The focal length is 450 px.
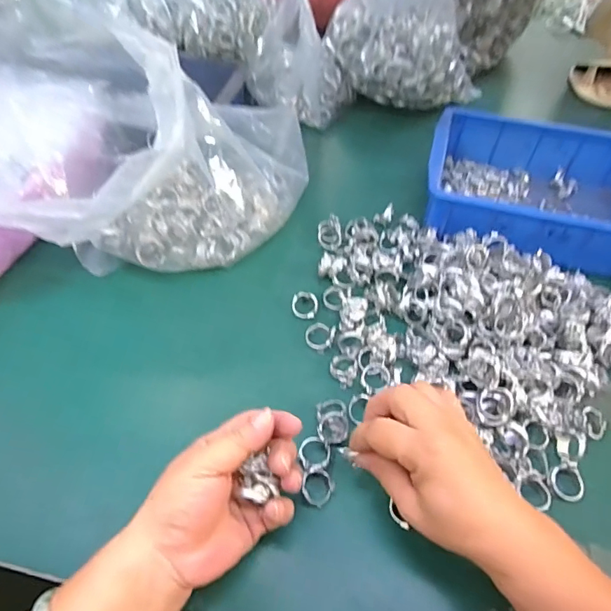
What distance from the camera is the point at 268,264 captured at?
486 mm

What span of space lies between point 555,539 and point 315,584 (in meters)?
0.16

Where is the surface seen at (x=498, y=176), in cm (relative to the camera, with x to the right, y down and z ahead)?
(24.3, -16.2, 56.7)

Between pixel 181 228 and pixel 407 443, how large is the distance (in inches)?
12.39

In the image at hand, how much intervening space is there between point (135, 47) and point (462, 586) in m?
0.48

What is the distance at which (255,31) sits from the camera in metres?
0.61

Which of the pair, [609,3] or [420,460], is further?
[609,3]

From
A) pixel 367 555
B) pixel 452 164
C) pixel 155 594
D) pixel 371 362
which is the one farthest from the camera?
pixel 452 164

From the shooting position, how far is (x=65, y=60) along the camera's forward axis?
1.357ft

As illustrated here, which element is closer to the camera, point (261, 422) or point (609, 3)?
point (261, 422)

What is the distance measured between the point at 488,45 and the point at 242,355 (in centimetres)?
62.9

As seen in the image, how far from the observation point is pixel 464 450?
0.28 metres

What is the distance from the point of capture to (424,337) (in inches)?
16.66

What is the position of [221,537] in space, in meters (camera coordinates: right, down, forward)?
(-0.052, 0.142, 0.276)

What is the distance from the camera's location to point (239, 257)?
0.48 m

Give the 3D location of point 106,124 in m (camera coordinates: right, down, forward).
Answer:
(-0.214, -0.194, 0.485)

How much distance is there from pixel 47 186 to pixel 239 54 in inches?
12.90

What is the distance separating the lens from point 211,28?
59.7cm

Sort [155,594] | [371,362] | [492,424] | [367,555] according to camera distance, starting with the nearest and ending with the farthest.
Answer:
[155,594], [367,555], [492,424], [371,362]

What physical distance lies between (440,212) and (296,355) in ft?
0.72

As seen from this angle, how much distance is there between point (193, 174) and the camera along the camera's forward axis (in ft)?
1.62

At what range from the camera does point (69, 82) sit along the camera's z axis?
445 millimetres

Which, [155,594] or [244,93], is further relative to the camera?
[244,93]
